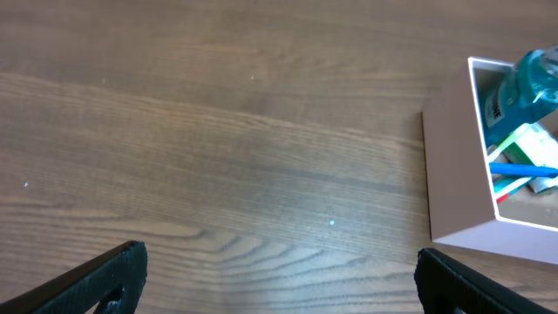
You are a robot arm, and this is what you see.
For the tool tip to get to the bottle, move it 22.9 cm right, 0.1 cm up and 19.4 cm forward.
